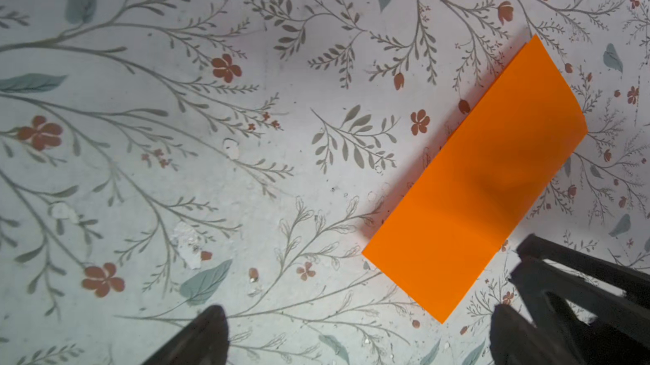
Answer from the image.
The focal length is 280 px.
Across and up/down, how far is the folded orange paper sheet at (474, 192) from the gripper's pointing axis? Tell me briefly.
It's 8.9 cm right and 2.8 cm down.
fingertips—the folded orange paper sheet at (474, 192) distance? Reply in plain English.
Distance from the fingertips to the folded orange paper sheet at (474, 192): 15.1 cm.
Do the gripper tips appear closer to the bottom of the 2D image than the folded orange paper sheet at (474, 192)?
Yes.
